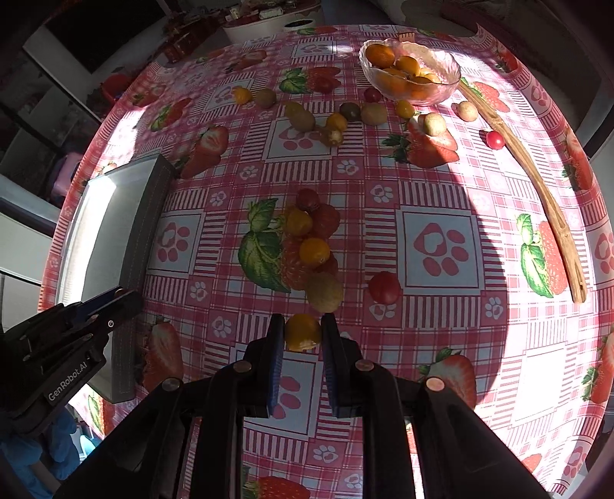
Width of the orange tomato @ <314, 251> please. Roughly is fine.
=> about 23 mm
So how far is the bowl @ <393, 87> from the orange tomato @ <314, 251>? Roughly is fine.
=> about 191 mm
